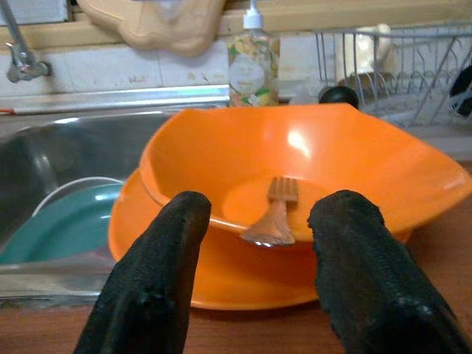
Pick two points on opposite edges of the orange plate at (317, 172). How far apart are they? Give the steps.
Actual size ≈ 17.6 cm
Opposite edges: (142, 179), (460, 167)
Size in the image = sqrt((460 - 142)^2 + (179 - 167)^2) = 318 px
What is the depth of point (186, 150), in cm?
23.9
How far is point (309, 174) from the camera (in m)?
0.258
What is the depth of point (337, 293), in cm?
7.5
